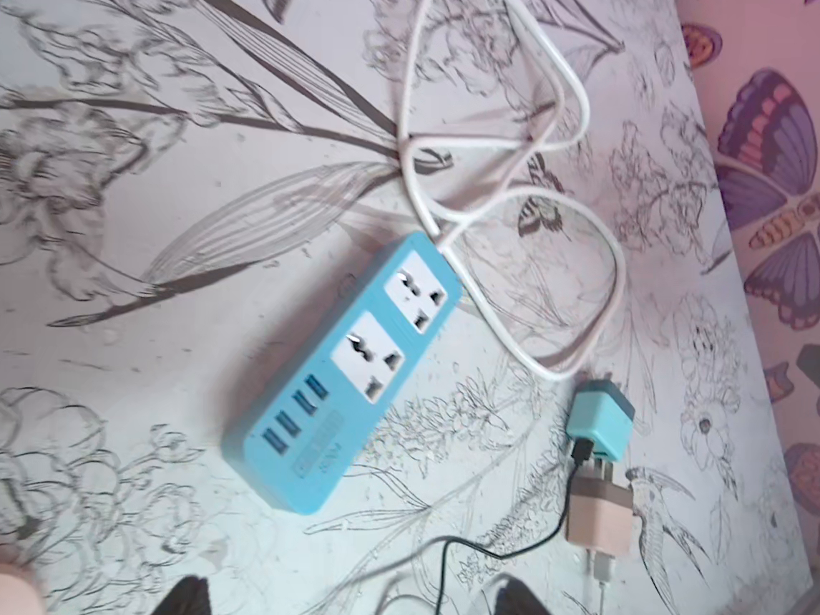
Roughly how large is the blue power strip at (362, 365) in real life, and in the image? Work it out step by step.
Physical size ≈ 15.9 cm
Endpoints: (256, 489), (449, 265)
Apparent size = √((449 - 256)² + (489 - 265)²) = 296 px
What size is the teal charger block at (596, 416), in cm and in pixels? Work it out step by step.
Physical size ≈ 4.8 cm
Endpoints: (571, 408), (633, 428)
Apparent size = √((633 - 571)² + (428 - 408)²) = 65 px
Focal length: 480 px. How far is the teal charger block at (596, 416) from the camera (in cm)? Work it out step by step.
Depth = focal length × physical size / apparent size = 480 × 4.8 / 65 = 35.4 cm
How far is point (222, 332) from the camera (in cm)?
24.1
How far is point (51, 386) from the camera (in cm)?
20.1
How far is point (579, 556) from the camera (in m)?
0.352
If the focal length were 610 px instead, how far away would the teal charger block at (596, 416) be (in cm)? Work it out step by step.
Depth = focal length × physical size / apparent size = 610 × 4.8 / 65 = 45.0 cm
